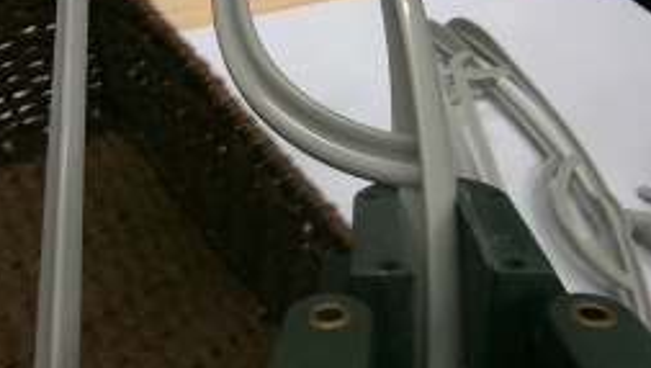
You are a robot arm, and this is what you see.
lens-to-bar seen at (428, 266) distance: 9.5 cm
point (454, 333) depth from viewpoint: 9.0 cm
point (644, 302) z distance from camera: 34.7 cm
estimated depth of point (629, 160): 45.9 cm
direct distance the bar seen at (428, 266)–point (629, 160): 44.1 cm
